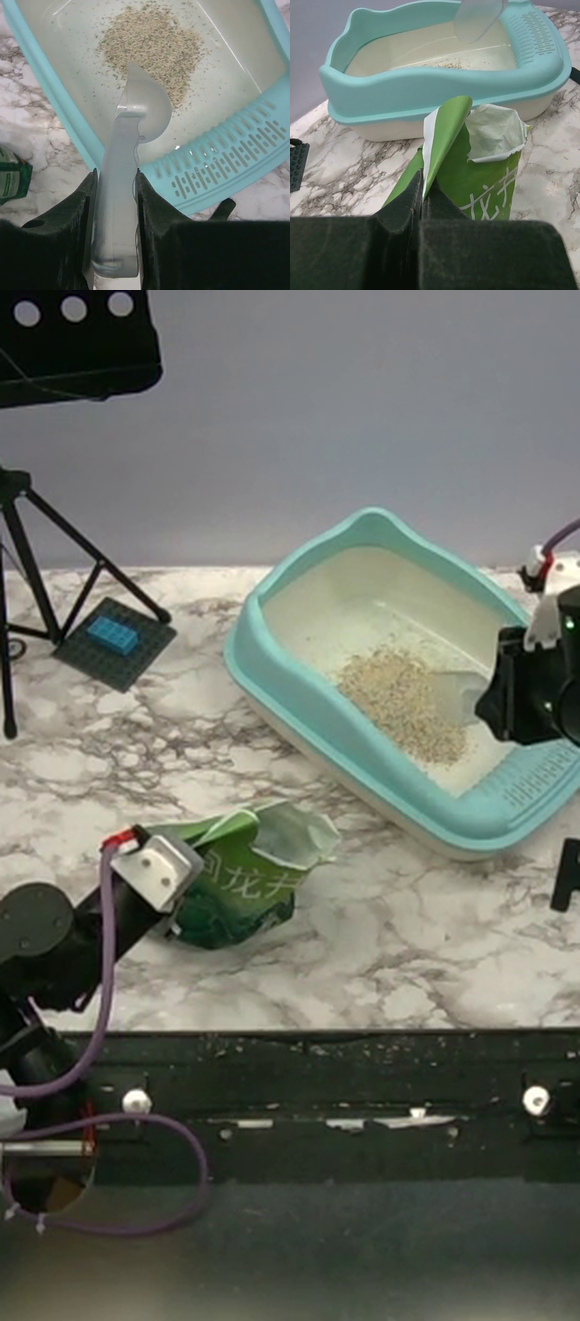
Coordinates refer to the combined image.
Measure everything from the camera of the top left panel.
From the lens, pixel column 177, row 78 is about 42.9 centimeters away.
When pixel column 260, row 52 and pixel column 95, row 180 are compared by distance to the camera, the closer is pixel column 95, row 180.
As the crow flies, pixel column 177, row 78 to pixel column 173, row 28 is 9.4 centimeters.
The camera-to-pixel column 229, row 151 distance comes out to 31.5 centimeters.
